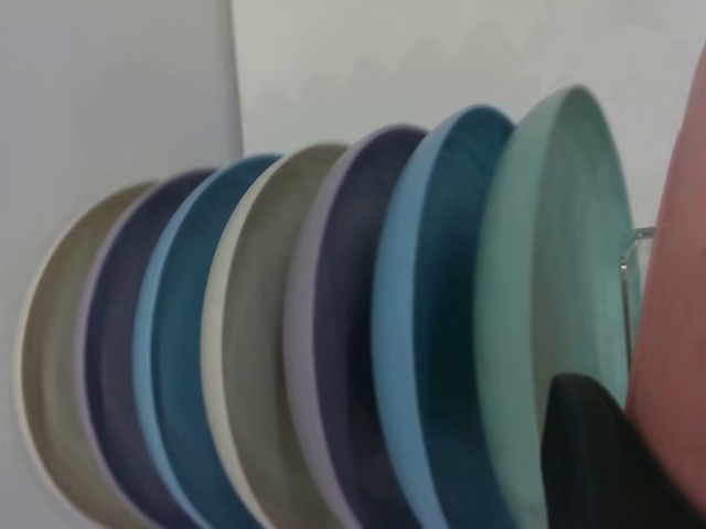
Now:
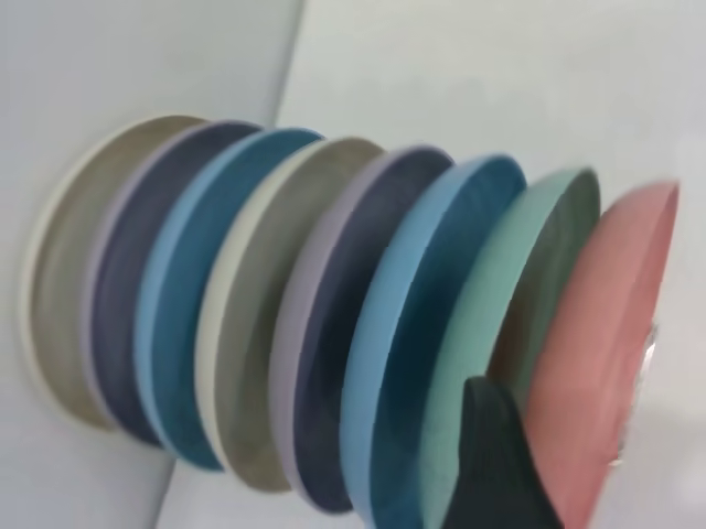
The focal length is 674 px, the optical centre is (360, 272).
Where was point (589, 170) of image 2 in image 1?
[578, 86]
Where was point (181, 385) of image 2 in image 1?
[216, 464]
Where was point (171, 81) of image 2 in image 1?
[119, 147]
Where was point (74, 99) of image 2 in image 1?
[18, 202]
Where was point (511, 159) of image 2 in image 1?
[487, 106]
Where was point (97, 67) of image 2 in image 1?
[32, 161]
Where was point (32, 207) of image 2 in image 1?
[11, 327]
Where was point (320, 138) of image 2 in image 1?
[279, 157]
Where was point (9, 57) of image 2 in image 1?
out of view
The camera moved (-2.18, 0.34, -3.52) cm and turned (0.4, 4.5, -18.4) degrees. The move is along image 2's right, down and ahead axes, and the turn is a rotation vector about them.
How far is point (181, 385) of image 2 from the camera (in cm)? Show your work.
In image 1: (216, 464)
Lens distortion: small
Without the rotation = (216, 464) rotated by (-0.4, -4.5, 18.4) degrees = (104, 408)
Disparity in x = 104 - 181 = -77 px
Pixels from centre = 104 - 360 = -256 px
Depth = (focal length * move right - pixels from centre * move ahead) / disparity = (674 * (-2.18) - (-256) * (-3.52)) / (-77) = (-1469.32 - 901.12) / (-77) = -2370.44 / (-77) = 30.8 cm
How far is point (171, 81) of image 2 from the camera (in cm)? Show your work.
In image 1: (119, 147)
Lens distortion: small
Without the rotation = (119, 147) rotated by (-0.4, -4.5, 18.4) degrees = (112, 68)
Disparity in x = 112 - 171 = -59 px
Pixels from centre = 112 - 360 = -248 px
Depth = (focal length * move right - pixels from centre * move ahead) / disparity = (674 * (-2.18) - (-248) * (-3.52)) / (-59) = (-1469.32 - 872.96) / (-59) = -2342.28 / (-59) = 39.7 cm
